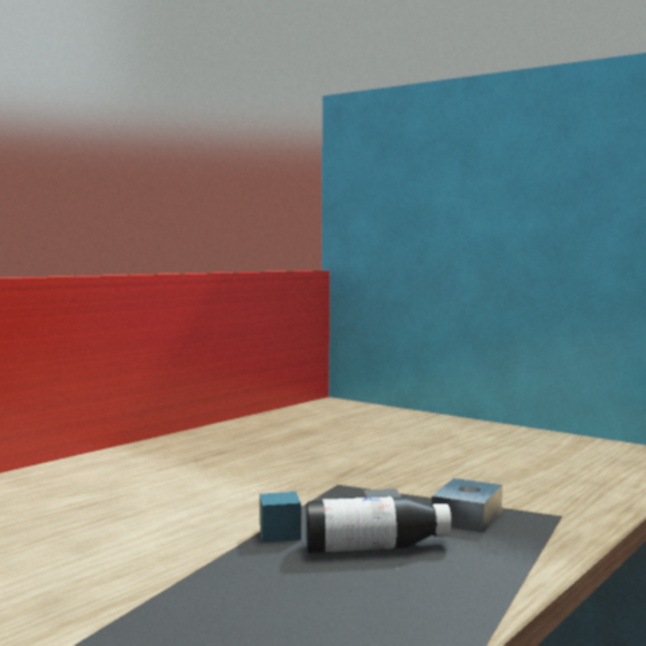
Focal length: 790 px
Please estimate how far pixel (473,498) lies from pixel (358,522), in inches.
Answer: Around 5 in.
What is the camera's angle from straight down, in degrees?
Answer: Around 85 degrees.
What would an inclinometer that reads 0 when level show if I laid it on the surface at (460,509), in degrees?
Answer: Around 90 degrees.
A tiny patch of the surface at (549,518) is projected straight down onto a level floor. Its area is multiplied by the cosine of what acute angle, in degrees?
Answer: Around 0 degrees.
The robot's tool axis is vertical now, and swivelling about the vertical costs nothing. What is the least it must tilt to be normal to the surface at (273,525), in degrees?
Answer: Around 90 degrees.
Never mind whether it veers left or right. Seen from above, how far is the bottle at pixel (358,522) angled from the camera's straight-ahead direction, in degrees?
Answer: Around 85 degrees.
